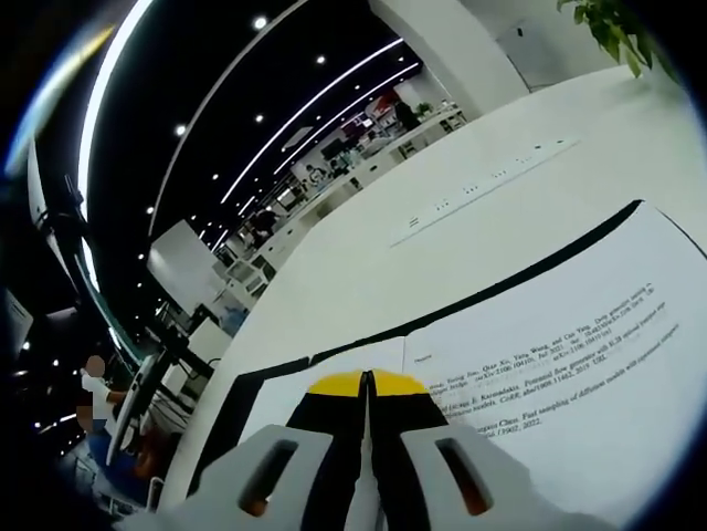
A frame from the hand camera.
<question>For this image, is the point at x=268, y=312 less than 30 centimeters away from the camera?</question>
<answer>No.</answer>
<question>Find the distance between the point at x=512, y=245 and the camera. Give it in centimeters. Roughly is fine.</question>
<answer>14</answer>
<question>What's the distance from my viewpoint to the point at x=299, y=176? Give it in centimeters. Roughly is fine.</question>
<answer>564</answer>
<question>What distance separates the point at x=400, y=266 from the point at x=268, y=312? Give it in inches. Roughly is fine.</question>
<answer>12</answer>
